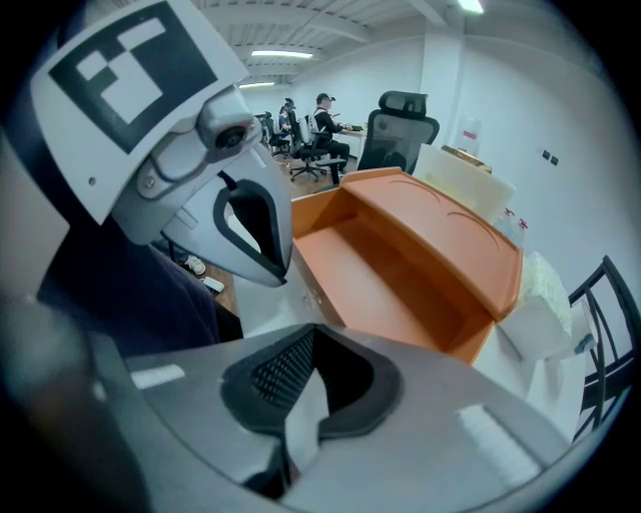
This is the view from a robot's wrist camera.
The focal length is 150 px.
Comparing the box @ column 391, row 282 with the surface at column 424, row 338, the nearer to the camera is the surface at column 424, row 338.
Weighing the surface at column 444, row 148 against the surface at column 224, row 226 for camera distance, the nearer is the surface at column 224, row 226.
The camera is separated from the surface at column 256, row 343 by three inches.
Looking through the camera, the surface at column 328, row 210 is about nine inches away.
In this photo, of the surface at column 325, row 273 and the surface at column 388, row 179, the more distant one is the surface at column 388, row 179.
